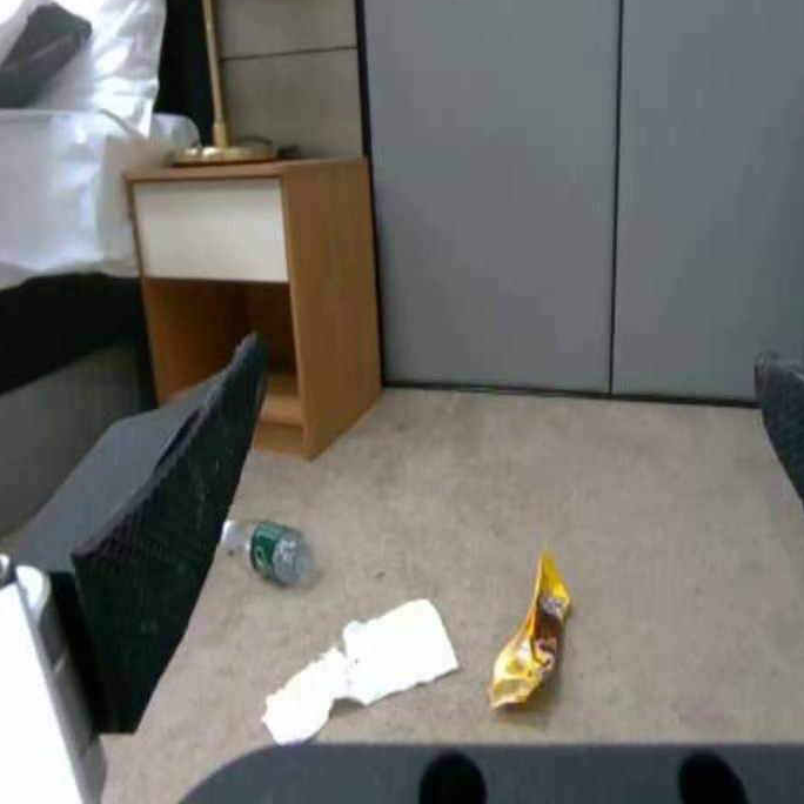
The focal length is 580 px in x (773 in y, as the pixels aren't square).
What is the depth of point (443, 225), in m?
1.30
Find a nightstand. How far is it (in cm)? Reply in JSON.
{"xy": [253, 247], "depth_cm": 103.5}
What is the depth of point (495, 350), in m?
1.35
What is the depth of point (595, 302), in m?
1.28
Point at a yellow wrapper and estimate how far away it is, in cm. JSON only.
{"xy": [527, 661], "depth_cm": 64.9}
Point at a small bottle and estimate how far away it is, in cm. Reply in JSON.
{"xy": [276, 549], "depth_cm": 78.5}
